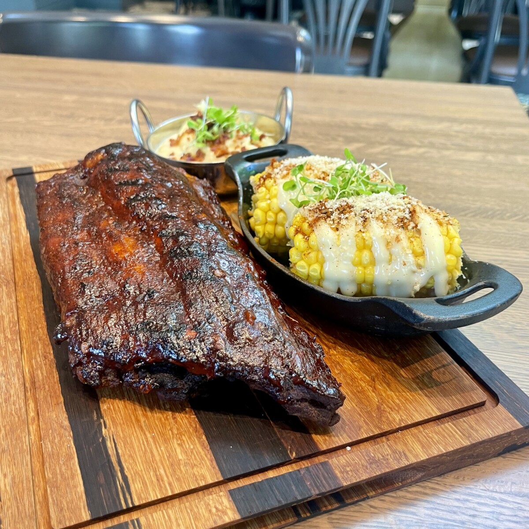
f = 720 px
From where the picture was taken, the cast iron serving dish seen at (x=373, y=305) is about 42.5 cm away.
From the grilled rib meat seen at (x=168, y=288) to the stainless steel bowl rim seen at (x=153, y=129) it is 27.7 cm.
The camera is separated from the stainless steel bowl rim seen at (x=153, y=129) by 66.3 cm.
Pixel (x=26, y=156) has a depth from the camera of 68.2 cm.
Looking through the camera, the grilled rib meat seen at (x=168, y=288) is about 42.7 cm away.
